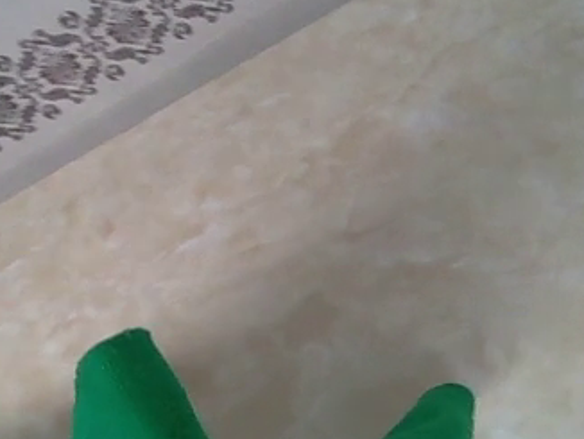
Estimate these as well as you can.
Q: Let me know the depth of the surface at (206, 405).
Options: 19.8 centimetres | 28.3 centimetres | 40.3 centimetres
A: 40.3 centimetres
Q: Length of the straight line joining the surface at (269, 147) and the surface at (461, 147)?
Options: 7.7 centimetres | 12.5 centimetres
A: 12.5 centimetres
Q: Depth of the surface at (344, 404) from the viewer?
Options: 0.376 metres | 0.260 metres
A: 0.376 metres
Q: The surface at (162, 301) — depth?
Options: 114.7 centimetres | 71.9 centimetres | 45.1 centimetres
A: 45.1 centimetres
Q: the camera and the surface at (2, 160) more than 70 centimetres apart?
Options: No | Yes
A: No
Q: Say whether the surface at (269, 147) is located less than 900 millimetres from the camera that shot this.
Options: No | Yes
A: Yes
